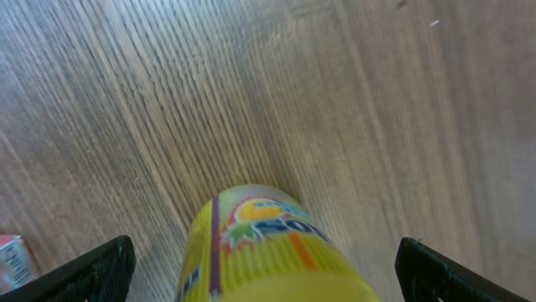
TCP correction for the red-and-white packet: 0.101m to the left / 0.021m down
